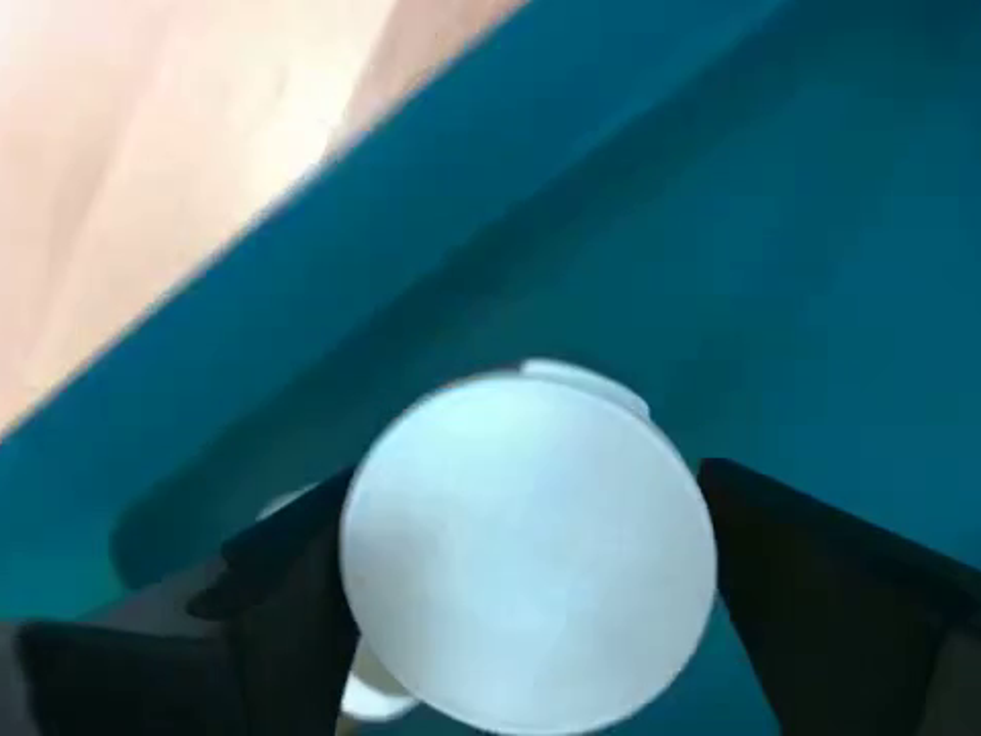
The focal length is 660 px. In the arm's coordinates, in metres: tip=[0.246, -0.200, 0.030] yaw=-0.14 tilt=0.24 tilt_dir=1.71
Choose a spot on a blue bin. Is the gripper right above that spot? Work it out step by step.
Blue bin: at (761, 203)
Where the gripper would land: (535, 490)
Offset right in the image ≈ 0.047 m
Offset up in the image ≈ 0.051 m
Image right, in the arm's axes = (cos(yaw), sin(yaw)) = (cos(-0.14), sin(-0.14)) = (0.990, -0.140)
Image up, in the arm's axes = (-sin(yaw), cos(yaw)) = (0.140, 0.990)
Move = offset right * image right + offset up * image up = 0.047 * (0.990, -0.140) + 0.051 * (0.140, 0.990) = (0.054, 0.044) m
Goal = tip + move = (0.246, -0.200) + (0.054, 0.044) = (0.300, -0.156) m
Distance to move = sqrt(0.054^2 + 0.044^2) = 0.070 m
Lined up (within 0.02 m)? 0.070 >= 0.02, so no
